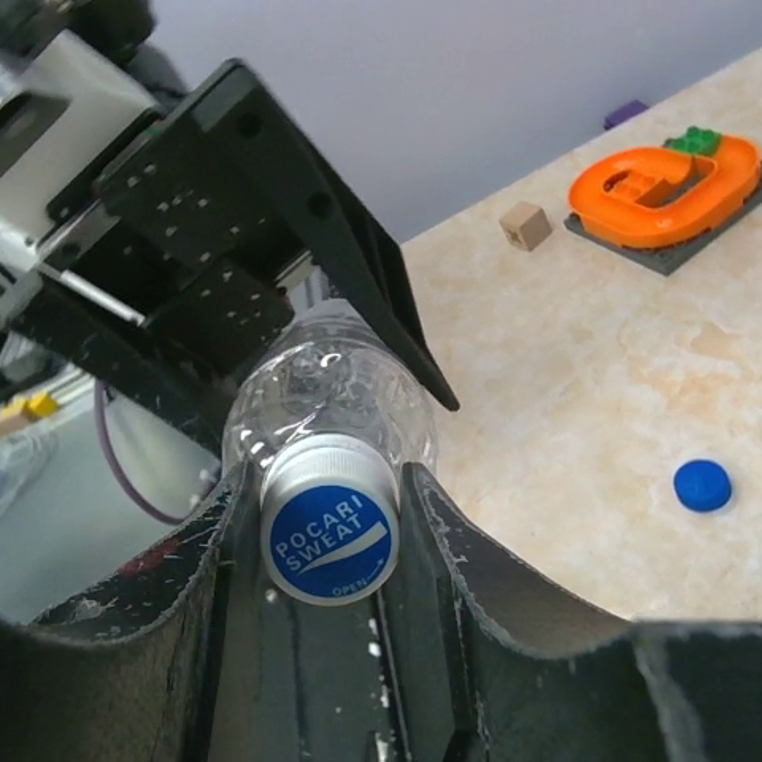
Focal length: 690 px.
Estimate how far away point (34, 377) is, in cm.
101.1
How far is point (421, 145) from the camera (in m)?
0.755
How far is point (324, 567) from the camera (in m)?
0.145
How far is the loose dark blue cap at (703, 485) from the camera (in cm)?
39.6
